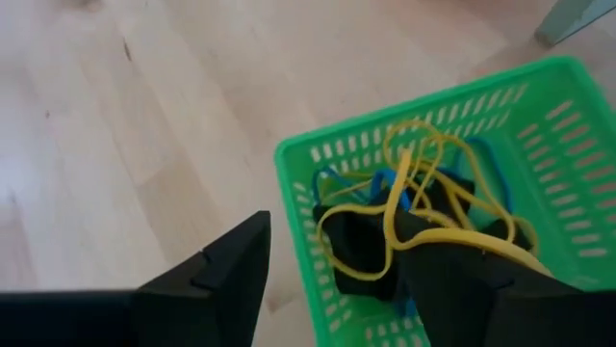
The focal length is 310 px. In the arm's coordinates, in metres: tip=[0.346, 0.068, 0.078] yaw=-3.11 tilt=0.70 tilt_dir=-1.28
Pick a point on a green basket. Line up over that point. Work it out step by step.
Green basket: at (535, 109)
Going straight down, the gripper lands at: (350, 240)
Error right in the image ≈ 0.105 m
Error up in the image ≈ 0.071 m
Image right, in the arm's axes = (cos(yaw), sin(yaw)) = (cos(-3.11), sin(-3.11)) = (-1.000, -0.032)
Image up, in the arm's axes = (-sin(yaw), cos(yaw)) = (0.032, -1.000)
Move = error right * image right + error up * image up = 0.105 * (-1.000, -0.032) + 0.071 * (0.032, -1.000) = (-0.103, -0.074) m
Target = tip + move = (0.346, 0.068) + (-0.103, -0.074) = (0.243, -0.006) m
Distance to move = sqrt((-0.103)^2 + (-0.074)^2) = 0.127 m
Lined up to begin with (within 0.02 m)? 0.127 >= 0.02, so no
